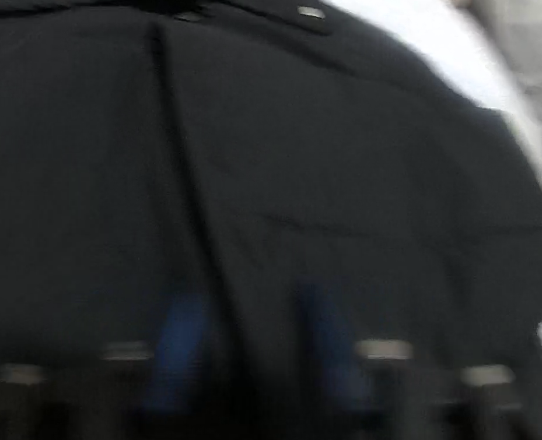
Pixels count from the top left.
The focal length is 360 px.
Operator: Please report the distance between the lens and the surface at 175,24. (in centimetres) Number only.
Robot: 16.5
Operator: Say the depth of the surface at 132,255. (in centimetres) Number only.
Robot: 11.8
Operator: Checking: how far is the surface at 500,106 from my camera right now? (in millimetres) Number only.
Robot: 427
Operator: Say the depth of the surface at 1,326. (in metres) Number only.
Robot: 0.086
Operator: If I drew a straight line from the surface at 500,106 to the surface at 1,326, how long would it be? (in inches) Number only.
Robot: 22.5
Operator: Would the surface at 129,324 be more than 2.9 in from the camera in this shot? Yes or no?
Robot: Yes.
